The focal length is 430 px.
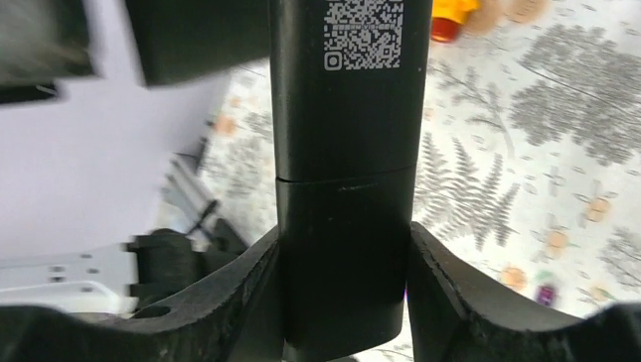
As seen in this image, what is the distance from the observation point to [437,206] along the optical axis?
36.6cm

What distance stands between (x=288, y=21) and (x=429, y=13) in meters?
0.034

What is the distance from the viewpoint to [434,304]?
0.095 meters

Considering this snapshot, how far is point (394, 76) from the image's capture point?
10.1 cm

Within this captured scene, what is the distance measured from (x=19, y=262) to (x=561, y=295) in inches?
18.22

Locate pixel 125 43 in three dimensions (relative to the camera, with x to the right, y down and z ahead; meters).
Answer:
(-0.291, -0.208, 0.662)

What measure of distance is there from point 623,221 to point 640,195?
1.9cm

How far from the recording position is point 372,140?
106 millimetres

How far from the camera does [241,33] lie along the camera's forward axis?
0.151 m

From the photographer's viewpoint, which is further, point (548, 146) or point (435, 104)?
point (435, 104)

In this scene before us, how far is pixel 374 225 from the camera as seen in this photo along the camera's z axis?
0.379 feet

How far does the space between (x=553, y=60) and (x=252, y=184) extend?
39.6 centimetres

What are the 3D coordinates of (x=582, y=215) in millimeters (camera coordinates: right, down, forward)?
(178, 24, 279)

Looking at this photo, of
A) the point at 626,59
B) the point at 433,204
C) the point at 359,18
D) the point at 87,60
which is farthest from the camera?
the point at 433,204

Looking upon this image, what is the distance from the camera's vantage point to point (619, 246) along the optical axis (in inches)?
10.27

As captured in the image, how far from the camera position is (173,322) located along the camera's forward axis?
0.067 m

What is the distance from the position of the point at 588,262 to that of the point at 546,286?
0.110ft

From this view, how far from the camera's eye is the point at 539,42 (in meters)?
0.315

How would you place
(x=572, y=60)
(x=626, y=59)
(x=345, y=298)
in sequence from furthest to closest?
(x=572, y=60) > (x=626, y=59) > (x=345, y=298)

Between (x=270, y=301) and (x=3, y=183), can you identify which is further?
(x=3, y=183)

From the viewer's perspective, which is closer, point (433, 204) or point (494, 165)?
point (494, 165)

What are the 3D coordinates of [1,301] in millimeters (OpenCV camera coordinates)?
(-282, 107, 398)

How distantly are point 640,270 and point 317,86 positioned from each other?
26.3 cm
